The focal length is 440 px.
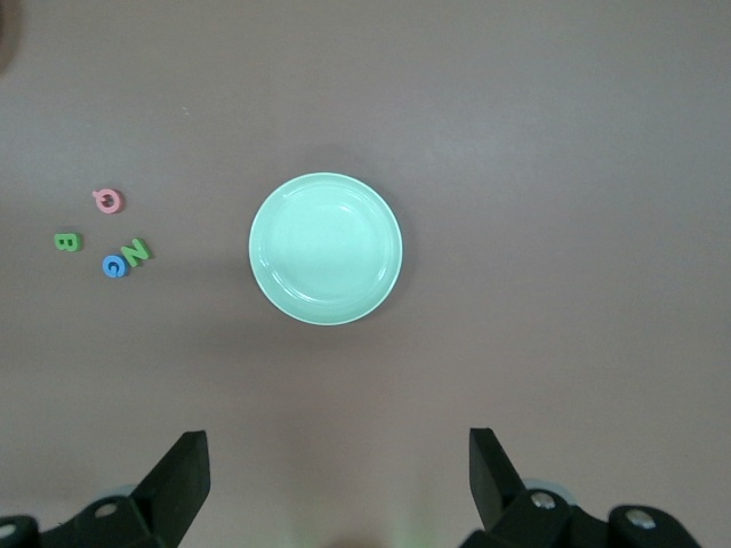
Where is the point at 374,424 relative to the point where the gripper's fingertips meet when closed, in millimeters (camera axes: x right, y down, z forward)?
(20, 154, 472)

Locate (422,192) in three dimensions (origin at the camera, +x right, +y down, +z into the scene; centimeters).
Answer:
(7.0, -10.9, 57.6)

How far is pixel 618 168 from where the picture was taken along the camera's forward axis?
0.558 metres

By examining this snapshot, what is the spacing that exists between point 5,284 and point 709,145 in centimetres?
96.7

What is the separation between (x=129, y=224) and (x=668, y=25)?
73.0cm

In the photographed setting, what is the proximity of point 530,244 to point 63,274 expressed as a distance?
0.648m

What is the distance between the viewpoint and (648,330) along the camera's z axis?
593mm

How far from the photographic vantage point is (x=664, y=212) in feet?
1.853

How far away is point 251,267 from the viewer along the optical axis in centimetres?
57.5

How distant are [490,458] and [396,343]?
1.608 ft

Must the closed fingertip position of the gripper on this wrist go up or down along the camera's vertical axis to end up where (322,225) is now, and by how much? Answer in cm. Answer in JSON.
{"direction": "up", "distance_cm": 12.7}

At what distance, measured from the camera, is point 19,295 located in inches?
24.76

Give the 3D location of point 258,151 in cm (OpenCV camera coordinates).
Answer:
(-14.3, -16.3, 57.7)

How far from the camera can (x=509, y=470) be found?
11.8 cm

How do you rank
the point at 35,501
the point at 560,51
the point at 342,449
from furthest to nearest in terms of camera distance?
the point at 35,501 > the point at 342,449 > the point at 560,51

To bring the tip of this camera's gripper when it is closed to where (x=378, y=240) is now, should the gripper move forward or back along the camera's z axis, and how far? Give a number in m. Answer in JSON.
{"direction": "forward", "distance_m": 0.422}

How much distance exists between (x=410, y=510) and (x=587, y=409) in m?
0.298

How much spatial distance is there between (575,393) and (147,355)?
0.609 meters

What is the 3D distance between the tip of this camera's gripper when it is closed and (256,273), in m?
0.439

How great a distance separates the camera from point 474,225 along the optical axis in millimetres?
580

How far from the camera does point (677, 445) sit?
24.40 inches

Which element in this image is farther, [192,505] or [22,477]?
[22,477]

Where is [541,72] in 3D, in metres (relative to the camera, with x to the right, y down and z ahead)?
(0.215, -0.252, 0.543)

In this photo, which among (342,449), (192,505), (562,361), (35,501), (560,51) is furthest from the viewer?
(35,501)

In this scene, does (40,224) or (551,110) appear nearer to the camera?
(551,110)

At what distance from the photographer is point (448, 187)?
0.573 meters

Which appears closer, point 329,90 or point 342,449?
point 329,90
